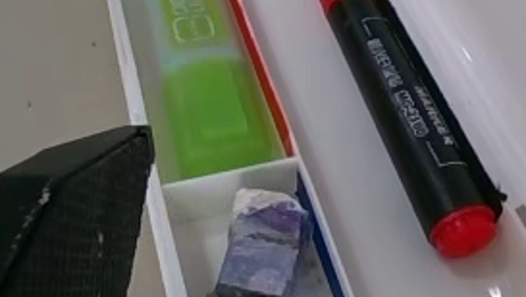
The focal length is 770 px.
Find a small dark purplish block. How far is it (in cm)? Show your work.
Pixel: (255, 272)
Endpoints: (221, 274), (292, 291)
Size in pixels = √((292 - 221)² + (291 - 274)²) = 73 px
Physical size ≈ 1.7 cm
Distance = focal length · physical size / size in pixels = 770 · 1.7 / 73 = 17.9 cm
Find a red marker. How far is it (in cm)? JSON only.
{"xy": [397, 95], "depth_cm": 21.9}
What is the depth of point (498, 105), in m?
0.214
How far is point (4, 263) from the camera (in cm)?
6.3
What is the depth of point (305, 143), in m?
0.226
